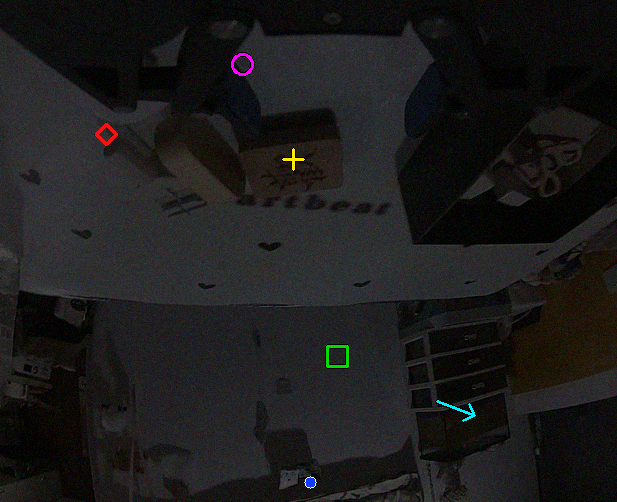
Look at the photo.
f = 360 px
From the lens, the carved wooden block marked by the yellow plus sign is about 25.2cm away.
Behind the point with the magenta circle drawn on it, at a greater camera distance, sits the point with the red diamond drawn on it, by 3.6cm.
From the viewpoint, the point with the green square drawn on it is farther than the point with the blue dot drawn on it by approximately 22.8cm.
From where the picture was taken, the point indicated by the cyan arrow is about 106.4cm away.
